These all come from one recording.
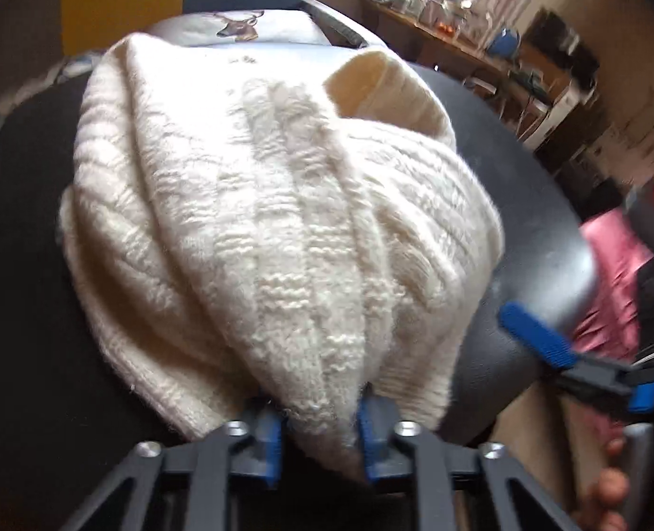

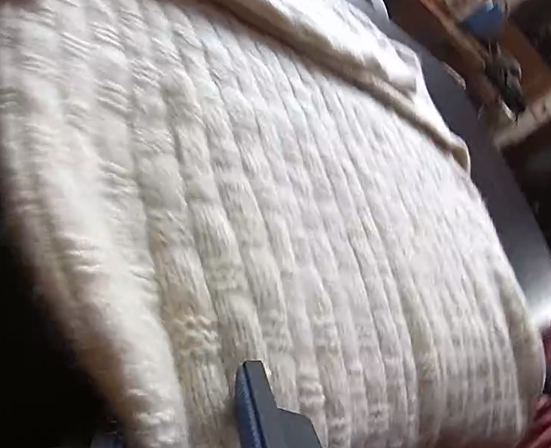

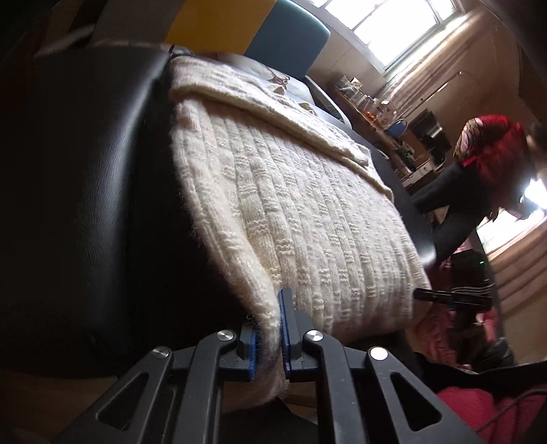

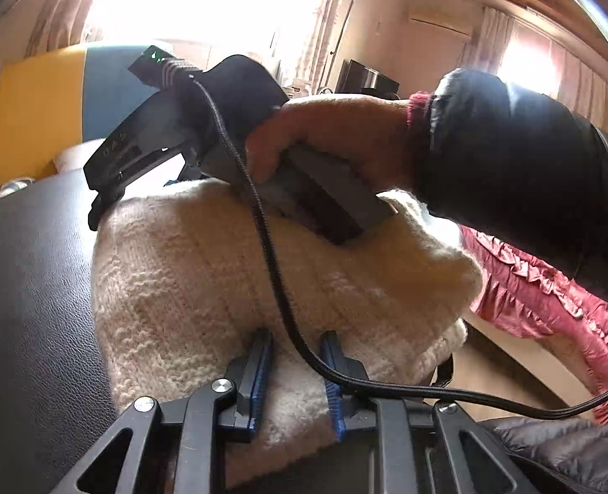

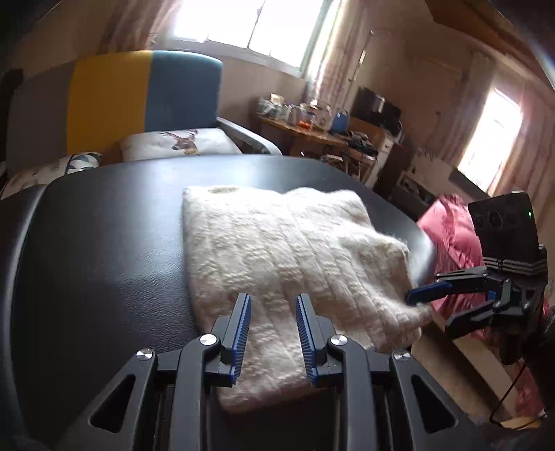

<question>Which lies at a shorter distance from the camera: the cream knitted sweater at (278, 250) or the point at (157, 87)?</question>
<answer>The cream knitted sweater at (278, 250) sits closer.</answer>
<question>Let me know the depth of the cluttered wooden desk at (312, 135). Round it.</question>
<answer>About 43 inches from the camera.</answer>
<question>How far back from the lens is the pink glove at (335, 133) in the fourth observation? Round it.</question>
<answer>About 5 inches.</answer>
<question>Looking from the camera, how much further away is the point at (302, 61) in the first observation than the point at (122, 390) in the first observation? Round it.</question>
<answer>Approximately 9 inches.</answer>
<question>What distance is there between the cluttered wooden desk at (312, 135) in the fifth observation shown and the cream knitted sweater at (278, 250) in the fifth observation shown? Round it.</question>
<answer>Around 44 inches.</answer>
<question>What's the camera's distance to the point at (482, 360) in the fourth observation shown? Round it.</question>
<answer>Estimated at 35 inches.</answer>
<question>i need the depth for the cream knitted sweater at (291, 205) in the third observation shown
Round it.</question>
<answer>The cream knitted sweater at (291, 205) in the third observation shown sits about 8 inches away.</answer>
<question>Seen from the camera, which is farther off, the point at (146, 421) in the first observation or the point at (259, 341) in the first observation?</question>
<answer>The point at (146, 421) in the first observation, it's more distant.</answer>
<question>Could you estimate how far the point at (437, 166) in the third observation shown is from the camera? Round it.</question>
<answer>72 inches.</answer>
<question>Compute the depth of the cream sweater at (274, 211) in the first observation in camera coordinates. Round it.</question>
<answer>Its depth is about 4 inches.</answer>
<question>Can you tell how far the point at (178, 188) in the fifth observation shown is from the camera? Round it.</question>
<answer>Looks like 14 inches.</answer>
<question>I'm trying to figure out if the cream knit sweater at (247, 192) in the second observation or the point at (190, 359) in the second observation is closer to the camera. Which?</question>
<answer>The point at (190, 359) in the second observation is closer.</answer>
